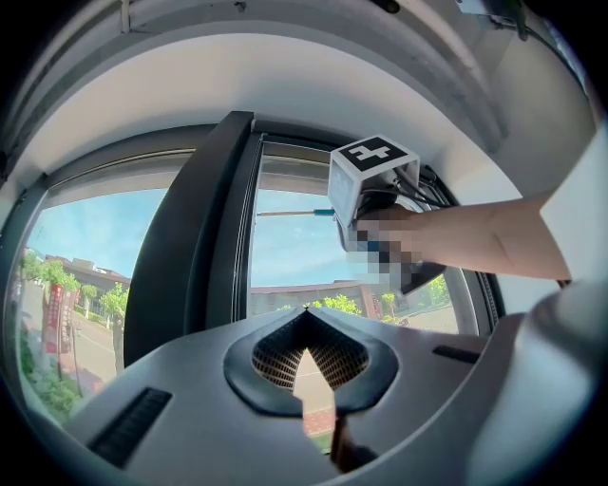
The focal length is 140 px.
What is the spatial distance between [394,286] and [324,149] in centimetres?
39.8

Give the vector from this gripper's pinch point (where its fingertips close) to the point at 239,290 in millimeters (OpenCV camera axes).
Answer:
(-86, 10, 51)

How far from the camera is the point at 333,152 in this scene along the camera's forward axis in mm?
137

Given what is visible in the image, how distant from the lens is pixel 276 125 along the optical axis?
0.34m

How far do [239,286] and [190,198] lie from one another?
131mm

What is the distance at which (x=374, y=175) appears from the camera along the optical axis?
101 millimetres

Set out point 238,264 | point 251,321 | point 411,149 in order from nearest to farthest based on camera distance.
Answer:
point 251,321
point 238,264
point 411,149

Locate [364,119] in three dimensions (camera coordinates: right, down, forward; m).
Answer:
(0.217, -0.431, 0.403)

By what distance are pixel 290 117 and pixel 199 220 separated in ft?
1.53

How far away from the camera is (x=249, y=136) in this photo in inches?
12.43

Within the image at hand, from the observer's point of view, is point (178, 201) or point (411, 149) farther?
point (411, 149)

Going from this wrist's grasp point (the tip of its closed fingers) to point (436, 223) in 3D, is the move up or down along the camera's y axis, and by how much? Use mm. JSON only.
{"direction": "up", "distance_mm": 67}

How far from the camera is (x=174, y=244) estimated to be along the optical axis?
12.5 cm

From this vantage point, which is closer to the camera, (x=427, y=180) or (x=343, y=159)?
(x=343, y=159)

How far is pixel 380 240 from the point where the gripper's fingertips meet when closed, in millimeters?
100

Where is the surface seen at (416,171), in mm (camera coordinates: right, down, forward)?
(105, -64, 107)

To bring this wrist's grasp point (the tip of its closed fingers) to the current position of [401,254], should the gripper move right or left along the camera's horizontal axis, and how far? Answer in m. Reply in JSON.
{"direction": "right", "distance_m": 0.092}

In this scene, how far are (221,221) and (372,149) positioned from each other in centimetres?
19.9

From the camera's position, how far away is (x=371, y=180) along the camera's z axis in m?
0.11

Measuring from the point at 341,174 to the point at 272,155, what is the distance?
391mm

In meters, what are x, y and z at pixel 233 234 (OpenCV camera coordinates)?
(-0.091, -0.005, 0.175)

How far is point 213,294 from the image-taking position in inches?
5.33

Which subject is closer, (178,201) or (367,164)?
(367,164)

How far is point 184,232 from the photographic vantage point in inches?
5.31

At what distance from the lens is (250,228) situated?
21.9 cm

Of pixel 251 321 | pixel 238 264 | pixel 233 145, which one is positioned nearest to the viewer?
pixel 251 321

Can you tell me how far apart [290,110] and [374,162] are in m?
0.46
